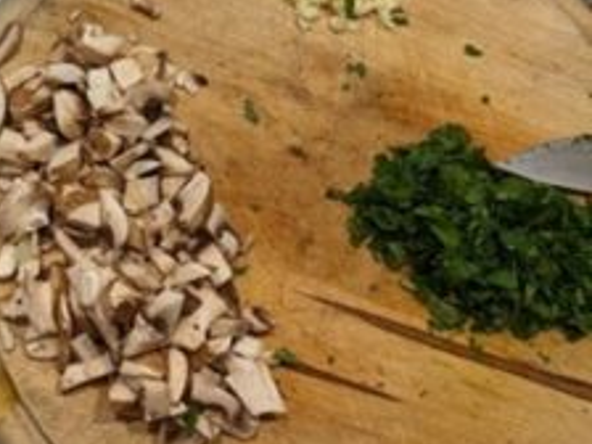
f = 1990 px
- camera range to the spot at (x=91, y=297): 77 centimeters.
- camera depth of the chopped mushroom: 79 centimeters.
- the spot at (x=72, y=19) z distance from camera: 85 centimeters.
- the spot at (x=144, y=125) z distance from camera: 82 centimeters.
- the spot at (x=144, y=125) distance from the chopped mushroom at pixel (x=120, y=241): 5 centimeters.
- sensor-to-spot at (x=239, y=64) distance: 85 centimeters.
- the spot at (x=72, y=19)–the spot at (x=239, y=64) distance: 7 centimeters.
